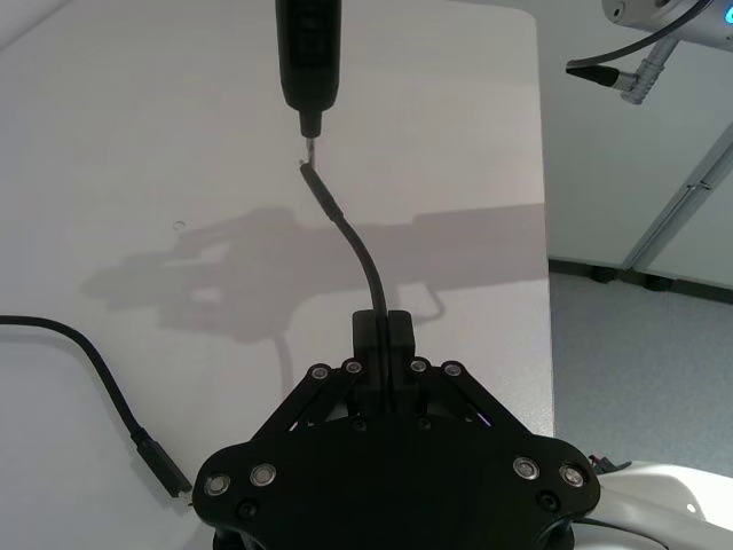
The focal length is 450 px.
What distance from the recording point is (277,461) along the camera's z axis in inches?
3.96

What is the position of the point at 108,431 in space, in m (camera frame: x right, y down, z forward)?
(-0.128, 0.077, 0.222)

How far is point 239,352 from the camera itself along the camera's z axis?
24.8 cm

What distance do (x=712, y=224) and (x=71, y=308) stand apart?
1.154m

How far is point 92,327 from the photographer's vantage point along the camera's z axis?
254mm

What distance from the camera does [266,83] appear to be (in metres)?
0.413

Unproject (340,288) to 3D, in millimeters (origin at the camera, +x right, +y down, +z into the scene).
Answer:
(-15, 7, 275)

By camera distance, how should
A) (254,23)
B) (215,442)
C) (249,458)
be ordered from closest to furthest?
(249,458), (215,442), (254,23)

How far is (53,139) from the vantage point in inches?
13.94

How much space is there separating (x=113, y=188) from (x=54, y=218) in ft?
0.141

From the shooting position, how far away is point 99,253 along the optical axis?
0.285 m

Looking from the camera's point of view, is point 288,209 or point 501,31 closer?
point 288,209

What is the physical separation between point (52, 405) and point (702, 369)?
131.2 cm

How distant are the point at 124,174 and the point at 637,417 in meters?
1.113

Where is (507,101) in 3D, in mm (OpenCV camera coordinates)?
(128, -158, 404)

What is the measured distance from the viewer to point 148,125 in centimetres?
36.9

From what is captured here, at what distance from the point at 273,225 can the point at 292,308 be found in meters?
0.069

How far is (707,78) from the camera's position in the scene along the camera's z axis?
2.417ft

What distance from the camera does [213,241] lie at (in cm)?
29.5

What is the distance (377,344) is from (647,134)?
901 mm

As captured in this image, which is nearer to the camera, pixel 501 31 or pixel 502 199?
pixel 502 199

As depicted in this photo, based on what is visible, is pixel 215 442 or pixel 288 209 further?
pixel 288 209

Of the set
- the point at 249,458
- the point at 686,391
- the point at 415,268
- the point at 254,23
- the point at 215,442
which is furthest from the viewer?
the point at 686,391
